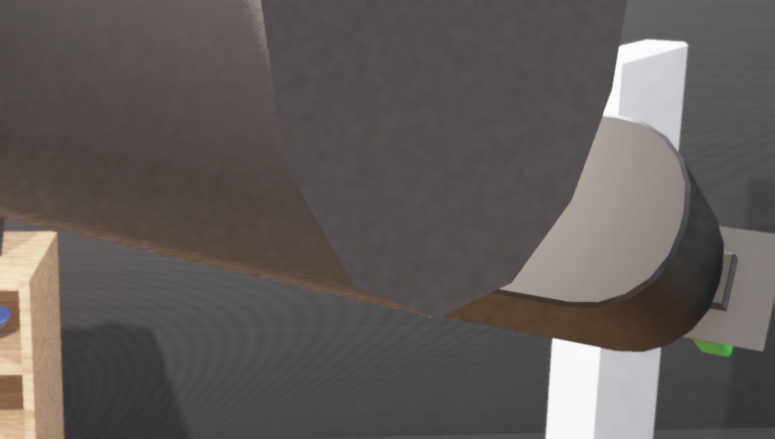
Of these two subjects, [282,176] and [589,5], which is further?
[589,5]

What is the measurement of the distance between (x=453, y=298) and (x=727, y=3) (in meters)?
2.96

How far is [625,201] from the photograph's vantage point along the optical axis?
27.1 cm

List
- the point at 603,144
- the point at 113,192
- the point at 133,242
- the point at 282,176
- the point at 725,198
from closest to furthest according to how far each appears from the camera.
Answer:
the point at 282,176
the point at 113,192
the point at 133,242
the point at 603,144
the point at 725,198

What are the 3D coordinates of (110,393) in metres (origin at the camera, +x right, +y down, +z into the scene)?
(-0.701, 0.440, 2.991)

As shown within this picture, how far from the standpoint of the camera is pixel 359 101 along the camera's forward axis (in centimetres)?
14.6

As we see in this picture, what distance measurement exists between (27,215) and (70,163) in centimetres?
3.6

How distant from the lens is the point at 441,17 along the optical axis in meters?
0.16

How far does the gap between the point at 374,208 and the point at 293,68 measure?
26 millimetres

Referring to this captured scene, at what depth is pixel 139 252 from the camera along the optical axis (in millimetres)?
2917

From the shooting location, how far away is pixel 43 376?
6.669 ft

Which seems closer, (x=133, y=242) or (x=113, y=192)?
(x=113, y=192)

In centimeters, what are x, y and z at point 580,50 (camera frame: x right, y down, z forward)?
(3.2, -2.8, 19.7)

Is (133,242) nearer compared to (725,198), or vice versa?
(133,242)

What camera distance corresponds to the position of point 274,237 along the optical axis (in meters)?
0.15

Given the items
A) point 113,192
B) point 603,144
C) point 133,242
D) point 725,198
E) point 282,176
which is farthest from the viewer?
point 725,198

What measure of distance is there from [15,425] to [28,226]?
931 mm

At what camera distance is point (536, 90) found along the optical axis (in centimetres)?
18.6

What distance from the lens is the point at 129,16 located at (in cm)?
14.0

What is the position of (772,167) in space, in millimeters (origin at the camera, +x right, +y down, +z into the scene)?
(1003, -134, 3081)

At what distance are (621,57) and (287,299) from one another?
57.85 inches

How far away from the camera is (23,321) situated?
1900 millimetres

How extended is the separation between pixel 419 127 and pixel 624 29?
113.54 inches
